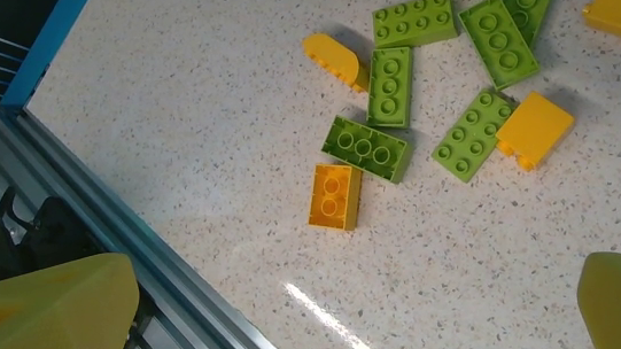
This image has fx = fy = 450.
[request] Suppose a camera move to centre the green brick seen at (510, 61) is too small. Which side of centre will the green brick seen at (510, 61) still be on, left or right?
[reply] Right.
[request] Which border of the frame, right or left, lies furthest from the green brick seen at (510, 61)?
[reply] Left.
